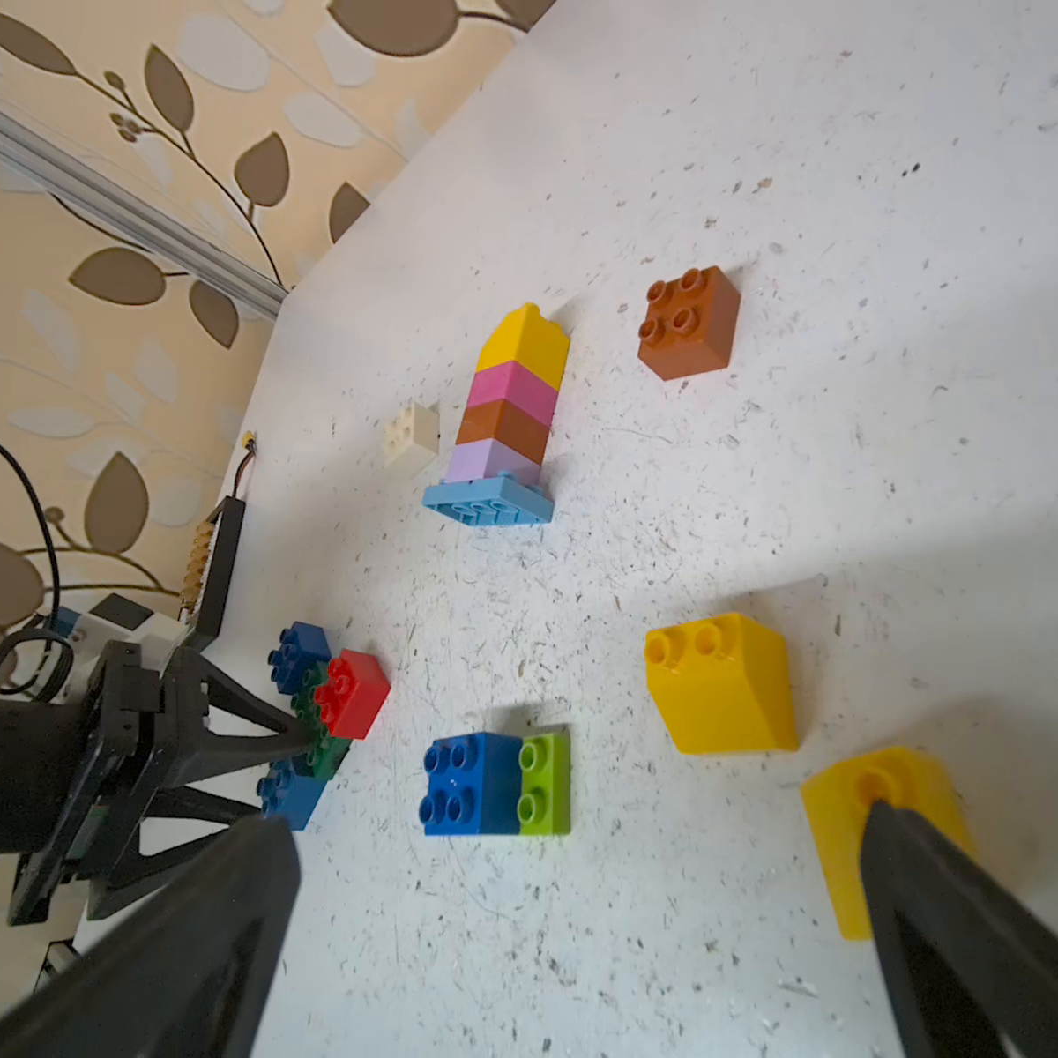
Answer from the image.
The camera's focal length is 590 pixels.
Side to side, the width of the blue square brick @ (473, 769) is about four centimetres.
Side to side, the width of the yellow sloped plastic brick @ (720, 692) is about four centimetres.
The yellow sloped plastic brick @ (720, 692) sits sixteen centimetres from the camera.
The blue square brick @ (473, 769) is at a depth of twenty-two centimetres.
